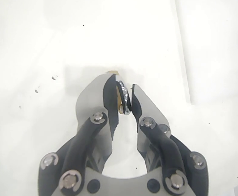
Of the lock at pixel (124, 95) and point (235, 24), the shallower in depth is the lock at pixel (124, 95).
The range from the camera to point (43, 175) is 0.07 m.
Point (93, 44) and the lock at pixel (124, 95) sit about 0.08 m from each other.
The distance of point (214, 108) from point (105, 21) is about 0.19 m.
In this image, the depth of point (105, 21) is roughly 0.16 m.
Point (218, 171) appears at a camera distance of 0.23 m.
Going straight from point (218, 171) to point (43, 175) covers 0.27 m.
